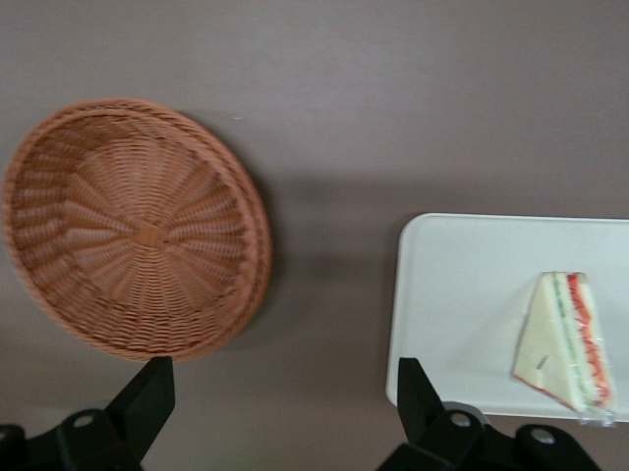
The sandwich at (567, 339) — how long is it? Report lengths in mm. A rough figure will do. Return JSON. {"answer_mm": 145}
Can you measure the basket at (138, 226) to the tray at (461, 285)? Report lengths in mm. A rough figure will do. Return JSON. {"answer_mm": 383}
